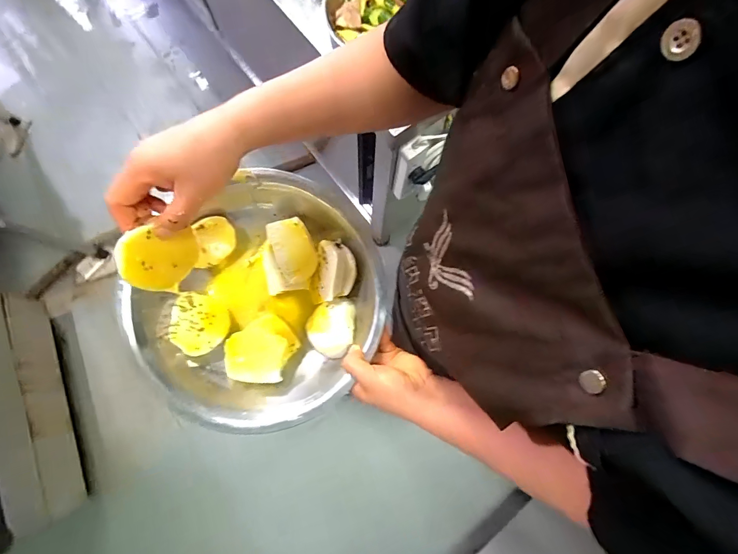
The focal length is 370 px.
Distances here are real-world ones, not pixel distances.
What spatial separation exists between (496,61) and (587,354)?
181mm

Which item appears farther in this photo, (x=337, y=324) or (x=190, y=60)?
(x=190, y=60)

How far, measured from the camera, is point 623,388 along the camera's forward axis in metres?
0.183

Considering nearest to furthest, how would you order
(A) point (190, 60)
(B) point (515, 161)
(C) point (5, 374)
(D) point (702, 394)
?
(D) point (702, 394) < (B) point (515, 161) < (C) point (5, 374) < (A) point (190, 60)

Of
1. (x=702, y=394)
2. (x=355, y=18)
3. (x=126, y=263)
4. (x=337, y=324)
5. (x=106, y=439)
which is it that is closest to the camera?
(x=702, y=394)

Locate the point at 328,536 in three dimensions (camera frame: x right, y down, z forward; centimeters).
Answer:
(-15.6, 100.6, 145.3)

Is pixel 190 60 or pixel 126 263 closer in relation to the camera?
pixel 126 263

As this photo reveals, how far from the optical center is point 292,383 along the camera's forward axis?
439 mm

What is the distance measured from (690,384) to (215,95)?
1.778 metres

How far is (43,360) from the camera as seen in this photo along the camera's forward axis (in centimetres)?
112.7

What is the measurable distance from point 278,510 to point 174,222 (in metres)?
1.616

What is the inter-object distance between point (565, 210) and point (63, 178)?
2031 mm

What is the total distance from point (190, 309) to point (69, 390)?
115.4 centimetres

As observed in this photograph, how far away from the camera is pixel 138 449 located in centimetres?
135.3

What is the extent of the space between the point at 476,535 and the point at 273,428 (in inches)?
44.33

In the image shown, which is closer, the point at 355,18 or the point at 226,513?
the point at 355,18

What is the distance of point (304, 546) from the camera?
1453 mm

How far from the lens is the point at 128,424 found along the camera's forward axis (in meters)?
1.343

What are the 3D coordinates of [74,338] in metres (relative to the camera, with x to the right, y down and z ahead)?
(-1.009, 0.211, 1.282)

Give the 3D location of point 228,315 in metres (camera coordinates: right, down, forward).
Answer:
(-0.170, 0.047, 0.454)

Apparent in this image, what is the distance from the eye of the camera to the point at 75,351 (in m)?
1.285

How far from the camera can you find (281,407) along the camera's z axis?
418 mm

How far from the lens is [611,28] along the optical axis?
0.568ft
